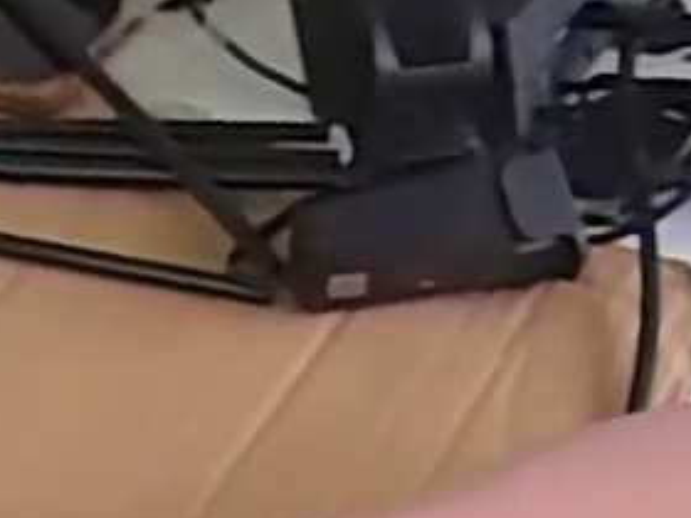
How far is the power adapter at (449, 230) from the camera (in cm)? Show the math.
Endpoints: (280, 246), (576, 212)
True span ≈ 8.0 cm
Span in the image = sqrt((576 - 280)^2 + (246 - 212)^2) = 298 px
Focal length ≈ 1620 px
Distance = focal length * true span / span in the image = 1620 * 8.0 / 298 = 43.5 cm
